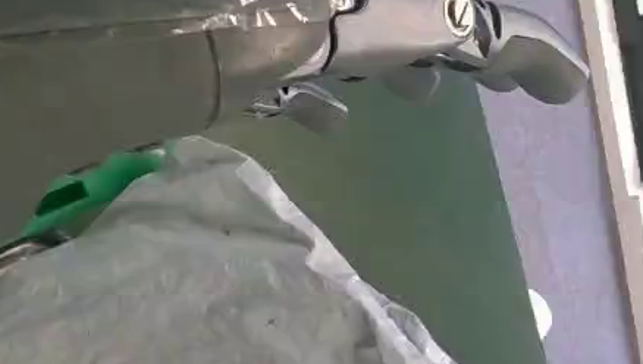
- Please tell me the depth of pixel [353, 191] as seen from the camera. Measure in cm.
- 50.0 cm or so.
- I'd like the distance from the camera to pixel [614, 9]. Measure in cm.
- Its depth is about 229.5 cm.
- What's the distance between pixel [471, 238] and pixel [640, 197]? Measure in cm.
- Estimated: 205.9 cm.
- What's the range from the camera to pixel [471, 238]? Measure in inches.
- Estimated at 23.9 in.
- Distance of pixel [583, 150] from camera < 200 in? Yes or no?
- Yes.
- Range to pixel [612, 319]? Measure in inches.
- The depth is 90.0 in.
